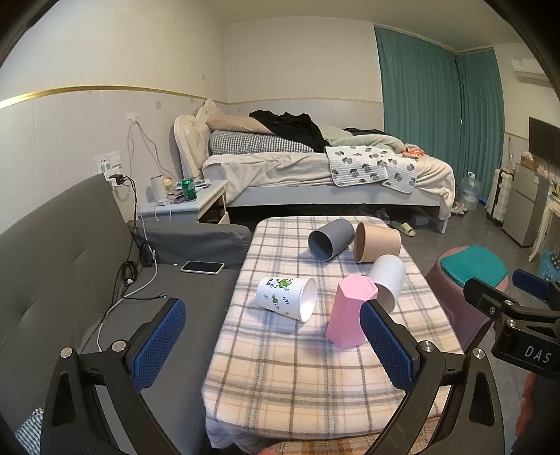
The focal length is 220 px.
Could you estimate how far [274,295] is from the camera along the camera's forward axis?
31.8 centimetres

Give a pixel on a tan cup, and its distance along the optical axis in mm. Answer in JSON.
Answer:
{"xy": [378, 243], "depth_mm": 398}

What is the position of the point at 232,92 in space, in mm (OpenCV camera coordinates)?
(-520, -1962, 2362)

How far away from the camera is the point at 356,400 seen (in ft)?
0.64

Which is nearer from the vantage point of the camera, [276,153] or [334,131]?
[276,153]

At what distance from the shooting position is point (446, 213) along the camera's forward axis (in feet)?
4.29

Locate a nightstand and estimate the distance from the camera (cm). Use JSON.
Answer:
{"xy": [186, 206], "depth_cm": 97.8}

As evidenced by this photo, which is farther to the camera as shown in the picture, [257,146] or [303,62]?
[303,62]

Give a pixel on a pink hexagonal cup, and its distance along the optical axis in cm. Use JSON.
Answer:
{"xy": [350, 312], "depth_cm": 24.4}

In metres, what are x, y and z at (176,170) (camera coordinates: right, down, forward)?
(-0.686, -0.500, 1.389)

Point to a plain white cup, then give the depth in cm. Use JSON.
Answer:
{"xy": [387, 280], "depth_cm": 29.2}

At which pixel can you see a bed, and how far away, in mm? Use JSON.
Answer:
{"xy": [315, 168], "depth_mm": 1371}

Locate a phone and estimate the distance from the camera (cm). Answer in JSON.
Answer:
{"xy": [202, 267], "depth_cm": 79.6}

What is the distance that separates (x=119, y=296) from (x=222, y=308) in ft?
1.40

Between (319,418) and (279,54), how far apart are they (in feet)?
10.62

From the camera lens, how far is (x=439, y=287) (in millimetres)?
447

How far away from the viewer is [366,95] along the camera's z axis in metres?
2.20

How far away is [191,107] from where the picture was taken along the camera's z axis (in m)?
1.50

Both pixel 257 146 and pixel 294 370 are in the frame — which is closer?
pixel 294 370

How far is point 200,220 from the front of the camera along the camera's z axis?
108.7 cm

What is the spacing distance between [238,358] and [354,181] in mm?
1349

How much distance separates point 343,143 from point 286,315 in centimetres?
174.1

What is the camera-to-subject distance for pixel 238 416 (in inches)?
7.56
